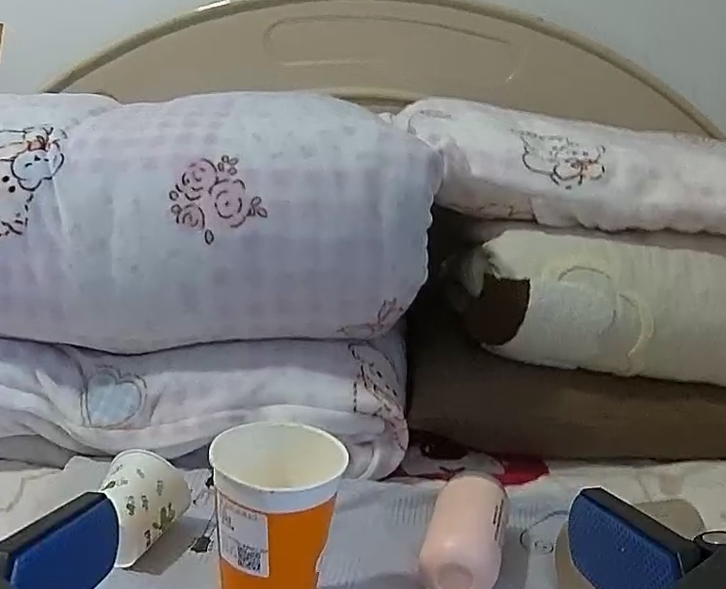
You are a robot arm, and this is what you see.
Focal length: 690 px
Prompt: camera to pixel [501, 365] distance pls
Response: about 757 millimetres

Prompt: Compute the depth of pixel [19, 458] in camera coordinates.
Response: about 641 millimetres

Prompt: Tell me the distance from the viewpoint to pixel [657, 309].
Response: about 705 millimetres

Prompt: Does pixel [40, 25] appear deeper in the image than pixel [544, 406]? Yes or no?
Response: yes

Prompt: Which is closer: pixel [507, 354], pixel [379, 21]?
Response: pixel [507, 354]

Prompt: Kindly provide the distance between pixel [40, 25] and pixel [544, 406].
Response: about 1127 millimetres

